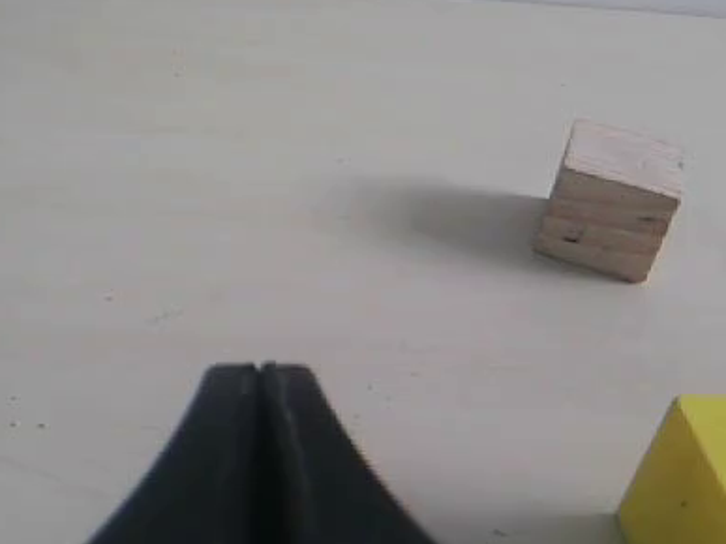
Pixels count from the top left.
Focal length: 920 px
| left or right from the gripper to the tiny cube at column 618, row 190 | right |
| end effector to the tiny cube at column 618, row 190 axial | 27.8 cm |
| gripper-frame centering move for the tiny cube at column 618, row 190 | 15.6 cm to the right / 7.2 cm down |
